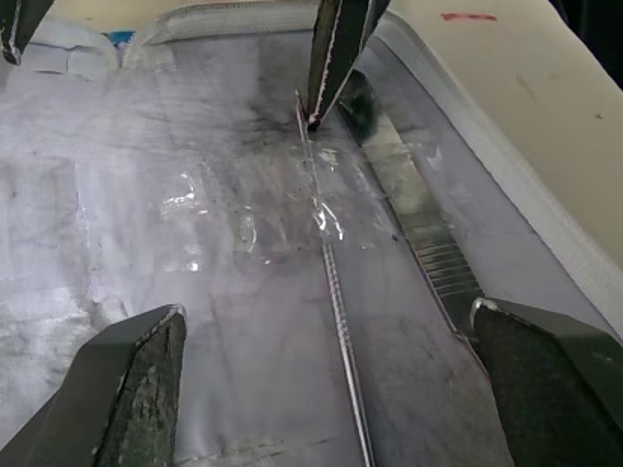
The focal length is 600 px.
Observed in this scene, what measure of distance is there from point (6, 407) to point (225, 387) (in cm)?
3.3

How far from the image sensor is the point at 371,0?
5.57 inches

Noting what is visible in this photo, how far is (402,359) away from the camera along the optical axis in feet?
0.339

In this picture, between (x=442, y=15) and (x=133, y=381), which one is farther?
(x=442, y=15)

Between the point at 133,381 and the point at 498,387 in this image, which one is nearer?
the point at 133,381

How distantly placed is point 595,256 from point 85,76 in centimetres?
12.6

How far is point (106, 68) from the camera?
0.152 meters

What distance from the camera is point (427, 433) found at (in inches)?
3.72

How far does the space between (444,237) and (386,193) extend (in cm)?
1.6

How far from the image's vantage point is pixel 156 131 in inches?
5.33

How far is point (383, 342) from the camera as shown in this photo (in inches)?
4.14

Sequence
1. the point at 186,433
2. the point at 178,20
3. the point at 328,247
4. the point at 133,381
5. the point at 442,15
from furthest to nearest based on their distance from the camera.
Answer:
1. the point at 442,15
2. the point at 178,20
3. the point at 328,247
4. the point at 186,433
5. the point at 133,381

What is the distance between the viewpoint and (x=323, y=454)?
3.53 inches

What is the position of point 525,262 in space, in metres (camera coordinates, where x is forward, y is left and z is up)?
(0.123, -0.044, -0.006)

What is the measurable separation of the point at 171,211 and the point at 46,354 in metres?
0.038

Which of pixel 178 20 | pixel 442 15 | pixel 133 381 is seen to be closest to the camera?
pixel 133 381

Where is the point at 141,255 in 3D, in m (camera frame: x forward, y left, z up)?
(0.109, 0.032, -0.004)

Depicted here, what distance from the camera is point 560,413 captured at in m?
0.072

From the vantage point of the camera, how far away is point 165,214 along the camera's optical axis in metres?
0.118

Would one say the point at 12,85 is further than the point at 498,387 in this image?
Yes

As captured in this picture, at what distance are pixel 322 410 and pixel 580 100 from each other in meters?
0.130

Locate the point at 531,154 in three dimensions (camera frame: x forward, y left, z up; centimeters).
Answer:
(15.3, -5.5, 2.0)
